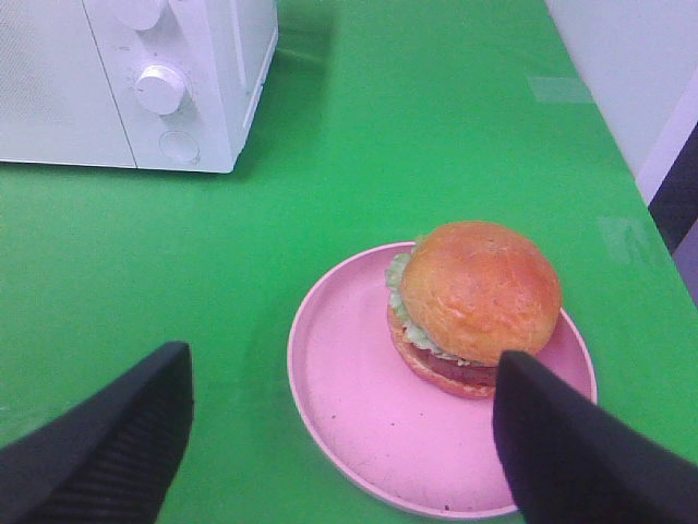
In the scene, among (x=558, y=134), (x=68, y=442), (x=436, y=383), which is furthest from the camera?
(x=558, y=134)

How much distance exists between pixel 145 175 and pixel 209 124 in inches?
4.02

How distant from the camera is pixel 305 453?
0.350m

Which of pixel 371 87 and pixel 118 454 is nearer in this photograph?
pixel 118 454

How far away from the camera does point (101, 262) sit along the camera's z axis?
45.8 cm

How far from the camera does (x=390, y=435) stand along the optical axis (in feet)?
1.169

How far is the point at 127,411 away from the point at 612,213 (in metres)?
0.510

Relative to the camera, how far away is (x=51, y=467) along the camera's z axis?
6.7 cm

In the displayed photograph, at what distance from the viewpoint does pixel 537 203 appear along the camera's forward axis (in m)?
0.516

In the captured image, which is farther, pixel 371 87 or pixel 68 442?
pixel 371 87

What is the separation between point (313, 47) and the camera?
70.9 cm

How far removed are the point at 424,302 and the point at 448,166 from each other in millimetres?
256

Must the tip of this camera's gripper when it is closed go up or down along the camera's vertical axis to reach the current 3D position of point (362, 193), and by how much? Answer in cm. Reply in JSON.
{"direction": "up", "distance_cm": 7.8}

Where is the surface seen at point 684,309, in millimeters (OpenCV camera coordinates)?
(265, 53, 435)

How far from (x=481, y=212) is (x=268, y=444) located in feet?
0.921

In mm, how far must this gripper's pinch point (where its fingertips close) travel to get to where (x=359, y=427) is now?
255

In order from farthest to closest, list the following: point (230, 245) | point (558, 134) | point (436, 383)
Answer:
point (558, 134), point (230, 245), point (436, 383)

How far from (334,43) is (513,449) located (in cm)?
67.7

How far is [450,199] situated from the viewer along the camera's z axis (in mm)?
518

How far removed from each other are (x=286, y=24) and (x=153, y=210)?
376 millimetres

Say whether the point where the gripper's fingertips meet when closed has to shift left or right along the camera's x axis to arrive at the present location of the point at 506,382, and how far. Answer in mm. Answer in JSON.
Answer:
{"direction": "right", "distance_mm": 33}

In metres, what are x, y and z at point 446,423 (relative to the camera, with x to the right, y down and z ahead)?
(0.064, 0.119, 0.363)

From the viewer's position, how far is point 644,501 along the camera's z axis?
7.1 cm

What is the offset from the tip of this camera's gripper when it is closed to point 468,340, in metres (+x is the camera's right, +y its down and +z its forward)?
(0.069, 0.026, 0.198)

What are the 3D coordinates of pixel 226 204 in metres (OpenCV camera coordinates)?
(-0.115, -0.035, 0.508)

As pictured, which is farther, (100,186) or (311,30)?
(311,30)

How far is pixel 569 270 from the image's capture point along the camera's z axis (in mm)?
460
